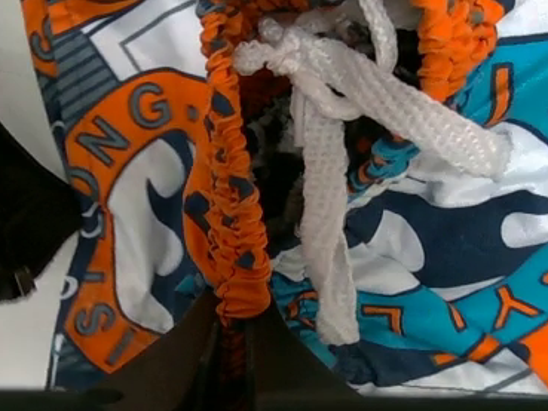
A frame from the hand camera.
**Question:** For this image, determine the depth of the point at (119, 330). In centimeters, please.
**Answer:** The camera is 28.0 centimeters from the point at (119, 330).

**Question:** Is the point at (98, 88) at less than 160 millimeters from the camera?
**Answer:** No

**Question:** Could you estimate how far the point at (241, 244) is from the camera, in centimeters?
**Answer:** Roughly 11.9 centimeters from the viewpoint.

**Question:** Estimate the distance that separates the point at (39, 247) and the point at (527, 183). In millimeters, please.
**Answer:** Approximately 196 millimeters.

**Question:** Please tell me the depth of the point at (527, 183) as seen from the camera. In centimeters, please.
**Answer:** The depth is 21.0 centimeters.

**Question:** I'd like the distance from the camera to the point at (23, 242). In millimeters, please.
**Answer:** Close to 230 millimeters.

